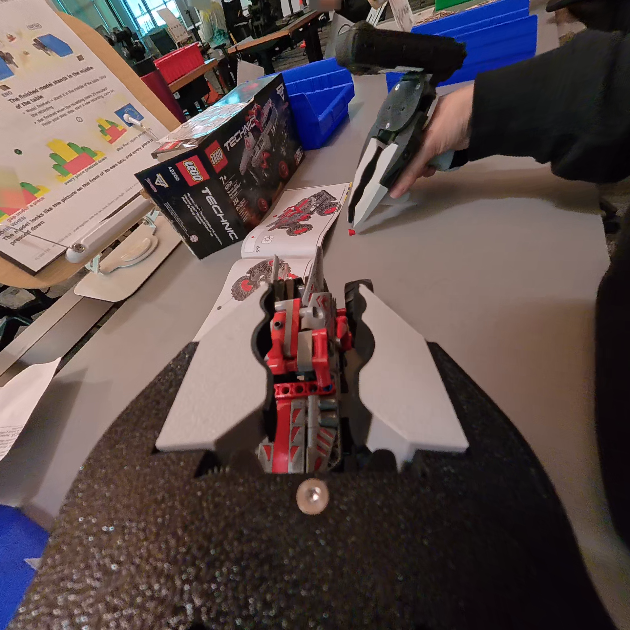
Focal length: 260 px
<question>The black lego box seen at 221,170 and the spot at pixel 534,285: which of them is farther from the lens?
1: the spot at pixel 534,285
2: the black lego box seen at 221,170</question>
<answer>2</answer>
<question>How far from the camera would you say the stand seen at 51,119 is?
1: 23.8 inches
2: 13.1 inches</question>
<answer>2</answer>
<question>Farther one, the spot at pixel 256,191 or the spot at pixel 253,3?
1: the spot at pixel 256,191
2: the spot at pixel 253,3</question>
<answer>2</answer>
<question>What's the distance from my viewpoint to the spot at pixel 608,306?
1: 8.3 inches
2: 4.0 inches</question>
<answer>1</answer>
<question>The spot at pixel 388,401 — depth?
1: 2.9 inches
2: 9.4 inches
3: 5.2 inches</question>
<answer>1</answer>
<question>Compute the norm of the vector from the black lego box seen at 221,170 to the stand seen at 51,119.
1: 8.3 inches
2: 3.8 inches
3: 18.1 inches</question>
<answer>1</answer>
